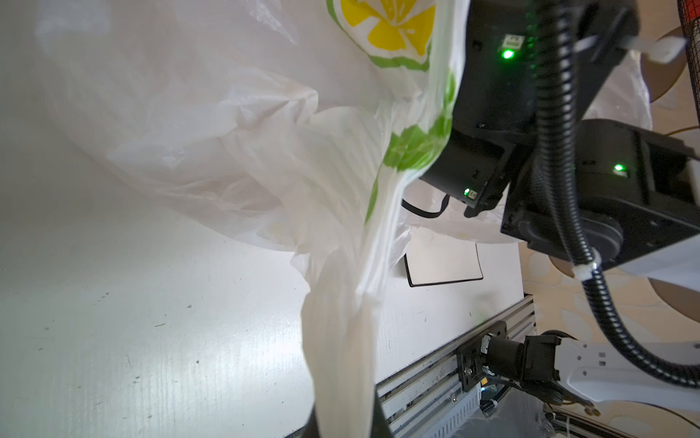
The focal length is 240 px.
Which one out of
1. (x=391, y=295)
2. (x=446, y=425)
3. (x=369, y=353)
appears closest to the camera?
(x=369, y=353)

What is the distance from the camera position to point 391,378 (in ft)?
1.101

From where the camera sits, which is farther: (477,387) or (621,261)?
(477,387)

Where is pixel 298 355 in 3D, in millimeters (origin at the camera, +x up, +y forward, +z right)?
(-134, 257, -54)

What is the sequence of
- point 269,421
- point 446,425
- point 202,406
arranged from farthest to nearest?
point 446,425 > point 269,421 > point 202,406

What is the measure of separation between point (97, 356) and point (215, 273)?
8.6 cm

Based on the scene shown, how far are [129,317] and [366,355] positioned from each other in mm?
199

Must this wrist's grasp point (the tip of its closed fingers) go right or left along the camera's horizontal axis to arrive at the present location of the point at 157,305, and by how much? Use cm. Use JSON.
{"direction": "left", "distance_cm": 15.0}

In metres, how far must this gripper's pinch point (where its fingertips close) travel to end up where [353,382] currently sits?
0.023

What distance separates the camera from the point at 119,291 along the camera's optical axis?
0.179m

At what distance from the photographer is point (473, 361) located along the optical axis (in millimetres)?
445

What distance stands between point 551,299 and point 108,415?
2.828 feet

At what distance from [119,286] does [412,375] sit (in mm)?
360

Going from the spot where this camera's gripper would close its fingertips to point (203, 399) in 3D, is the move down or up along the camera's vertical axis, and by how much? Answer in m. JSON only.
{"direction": "down", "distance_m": 0.091}

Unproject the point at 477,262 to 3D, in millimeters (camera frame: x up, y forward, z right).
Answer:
(-85, 503, 265)

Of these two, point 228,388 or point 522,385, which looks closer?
point 228,388

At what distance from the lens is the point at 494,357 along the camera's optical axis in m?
0.454

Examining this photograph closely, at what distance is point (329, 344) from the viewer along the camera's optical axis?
8.2cm

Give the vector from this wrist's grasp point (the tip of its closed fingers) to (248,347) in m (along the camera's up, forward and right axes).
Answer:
(-0.062, 0.135, -0.094)

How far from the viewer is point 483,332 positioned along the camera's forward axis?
49.0cm

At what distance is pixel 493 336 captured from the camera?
482 mm

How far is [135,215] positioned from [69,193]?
0.121ft

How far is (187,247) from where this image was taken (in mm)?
207

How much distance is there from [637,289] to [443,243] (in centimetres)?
49.2

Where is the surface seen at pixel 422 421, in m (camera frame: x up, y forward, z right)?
(-0.279, 0.358, 0.108)

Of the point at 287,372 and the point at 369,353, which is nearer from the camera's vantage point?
the point at 369,353

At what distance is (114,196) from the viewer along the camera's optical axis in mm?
182
